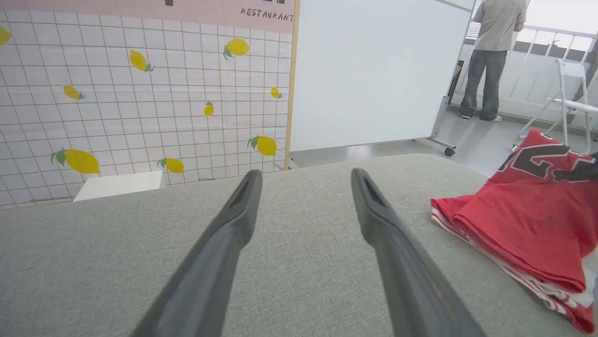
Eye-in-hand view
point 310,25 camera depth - 0.964 meters
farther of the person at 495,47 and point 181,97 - The person at 495,47
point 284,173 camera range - 0.419 meters
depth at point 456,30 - 1.313 meters
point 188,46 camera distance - 0.670 meters
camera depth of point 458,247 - 0.272 meters
